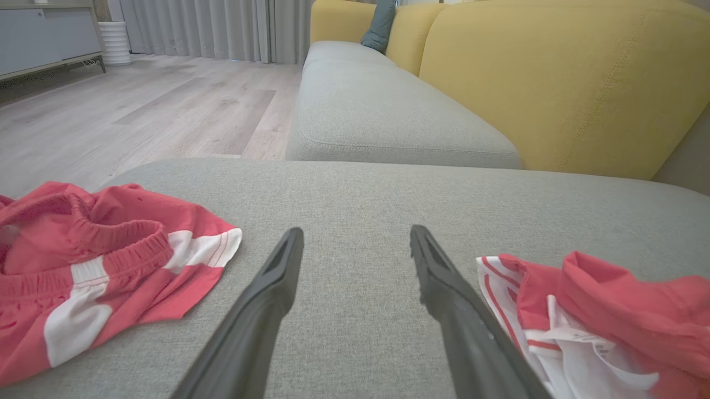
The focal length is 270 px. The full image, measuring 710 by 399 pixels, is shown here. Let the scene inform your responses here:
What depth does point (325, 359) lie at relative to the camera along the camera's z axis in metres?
0.170

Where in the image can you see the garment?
(621, 299)

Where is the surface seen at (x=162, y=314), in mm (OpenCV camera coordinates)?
(-130, 70, 179)

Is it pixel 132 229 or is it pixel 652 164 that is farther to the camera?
pixel 652 164

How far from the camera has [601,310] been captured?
0.487ft

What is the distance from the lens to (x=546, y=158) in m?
0.643

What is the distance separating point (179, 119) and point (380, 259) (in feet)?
5.519

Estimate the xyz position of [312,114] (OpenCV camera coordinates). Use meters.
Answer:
(-0.103, -0.235, 0.658)

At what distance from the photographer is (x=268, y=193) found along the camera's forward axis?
12.46 inches

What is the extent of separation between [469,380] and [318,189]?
0.287 meters

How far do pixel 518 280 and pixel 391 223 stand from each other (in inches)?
4.88

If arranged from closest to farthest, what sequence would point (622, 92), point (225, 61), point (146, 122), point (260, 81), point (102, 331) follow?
1. point (102, 331)
2. point (622, 92)
3. point (146, 122)
4. point (260, 81)
5. point (225, 61)

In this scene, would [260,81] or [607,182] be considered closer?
[607,182]

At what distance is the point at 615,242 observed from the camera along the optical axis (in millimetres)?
286

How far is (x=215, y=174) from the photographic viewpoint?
1.161 ft

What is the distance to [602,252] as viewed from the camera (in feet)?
0.889

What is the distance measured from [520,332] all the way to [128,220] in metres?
0.299

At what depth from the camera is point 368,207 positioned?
0.304 metres
